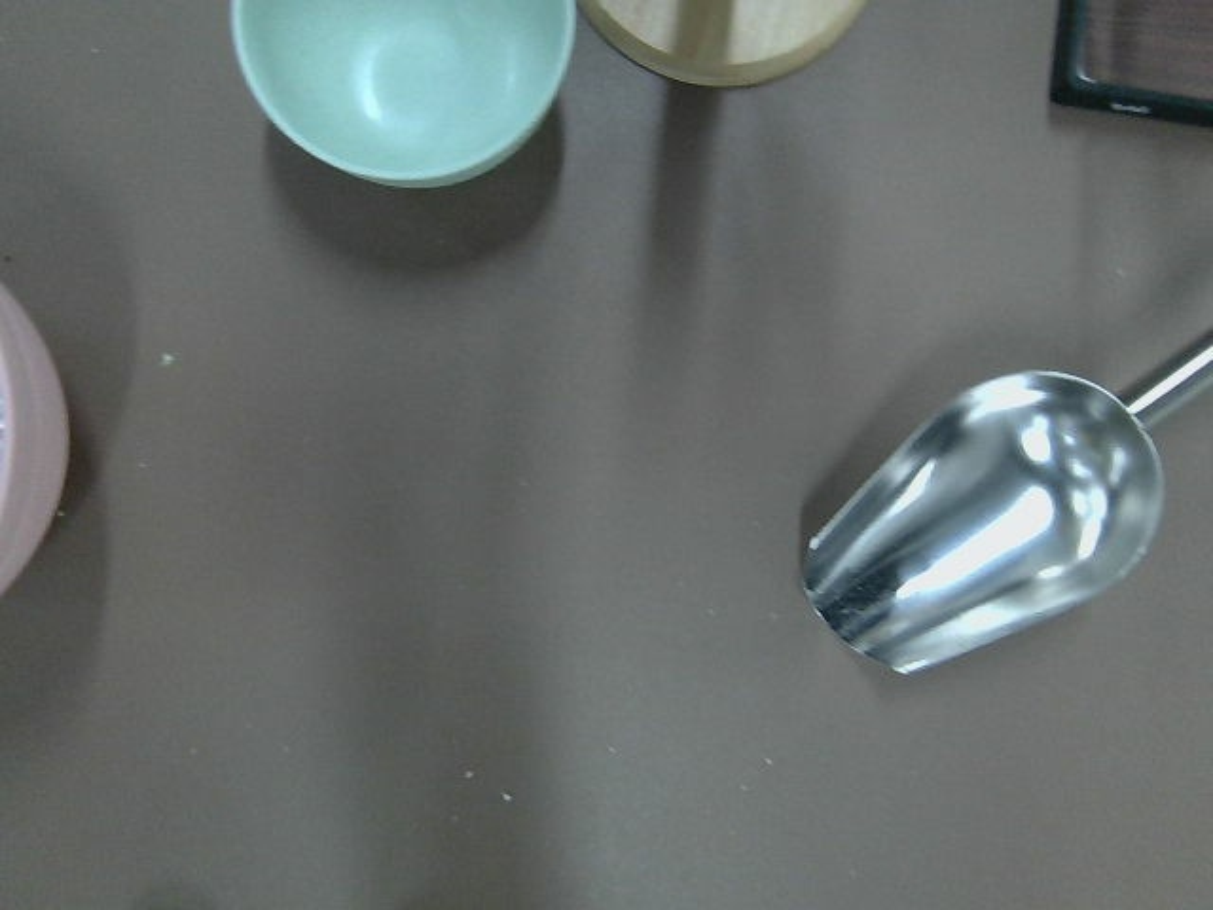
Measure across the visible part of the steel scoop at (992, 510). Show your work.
Physical size ≈ 15.0 cm
Endpoints: (804, 591), (1152, 442)
Size in the image = √((1152 - 804)² + (591 - 442)²) = 379 px
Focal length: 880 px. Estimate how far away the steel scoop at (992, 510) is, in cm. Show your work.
Depth = focal length × physical size / size in the image = 880 × 15.0 / 379 = 34.8 cm
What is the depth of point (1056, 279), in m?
0.397
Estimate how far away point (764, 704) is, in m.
0.389
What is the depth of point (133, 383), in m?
0.393
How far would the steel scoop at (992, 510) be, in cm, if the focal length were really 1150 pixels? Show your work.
Depth = focal length × physical size / size in the image = 1150 × 15.0 / 379 = 45.5 cm
